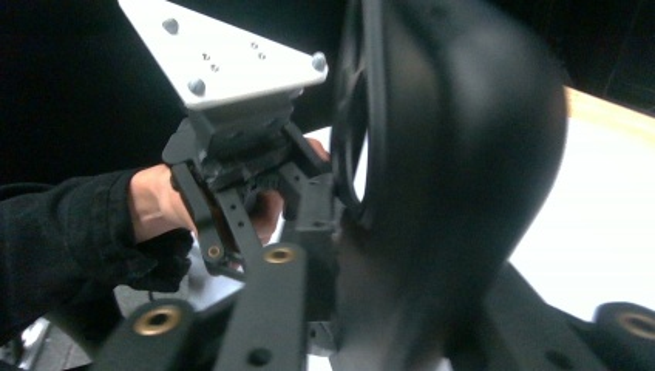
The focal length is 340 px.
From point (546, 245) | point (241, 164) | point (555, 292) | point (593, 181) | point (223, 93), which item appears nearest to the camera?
point (223, 93)

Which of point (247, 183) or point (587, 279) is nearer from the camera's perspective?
point (247, 183)

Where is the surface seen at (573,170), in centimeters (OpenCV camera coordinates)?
(26.3, -1.5, 35.5)

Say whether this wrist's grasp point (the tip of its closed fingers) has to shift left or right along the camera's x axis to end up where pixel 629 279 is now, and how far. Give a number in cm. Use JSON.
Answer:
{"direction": "right", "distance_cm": 22.3}

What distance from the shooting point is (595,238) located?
287 millimetres

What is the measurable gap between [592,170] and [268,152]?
350 millimetres

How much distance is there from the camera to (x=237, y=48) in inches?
6.08

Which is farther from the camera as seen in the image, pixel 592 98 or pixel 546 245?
pixel 592 98

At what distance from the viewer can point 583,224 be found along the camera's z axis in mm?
301

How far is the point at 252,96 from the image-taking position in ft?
0.500

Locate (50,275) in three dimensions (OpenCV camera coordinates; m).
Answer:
(-0.230, 0.076, 0.277)

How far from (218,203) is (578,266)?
0.931ft

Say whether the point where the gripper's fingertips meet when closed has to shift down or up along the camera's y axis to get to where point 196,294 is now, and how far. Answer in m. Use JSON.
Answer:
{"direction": "down", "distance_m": 0.107}

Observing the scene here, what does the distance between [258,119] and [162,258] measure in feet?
0.619

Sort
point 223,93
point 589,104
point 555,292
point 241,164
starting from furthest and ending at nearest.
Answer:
1. point 589,104
2. point 555,292
3. point 241,164
4. point 223,93

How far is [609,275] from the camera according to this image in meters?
0.260

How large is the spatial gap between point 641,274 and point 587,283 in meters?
0.040

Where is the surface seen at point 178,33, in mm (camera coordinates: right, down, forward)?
(-66, -67, 148)

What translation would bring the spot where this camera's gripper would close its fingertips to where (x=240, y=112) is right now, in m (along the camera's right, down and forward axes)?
(-0.051, -0.042, 0.053)

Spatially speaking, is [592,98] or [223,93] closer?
[223,93]

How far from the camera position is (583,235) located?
29.2 cm

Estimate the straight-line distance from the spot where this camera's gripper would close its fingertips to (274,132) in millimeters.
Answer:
99

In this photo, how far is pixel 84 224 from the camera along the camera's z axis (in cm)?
26.3

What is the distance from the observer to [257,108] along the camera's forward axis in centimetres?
16.9

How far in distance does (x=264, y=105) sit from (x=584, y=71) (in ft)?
5.012

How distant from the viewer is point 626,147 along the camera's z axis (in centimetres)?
36.7
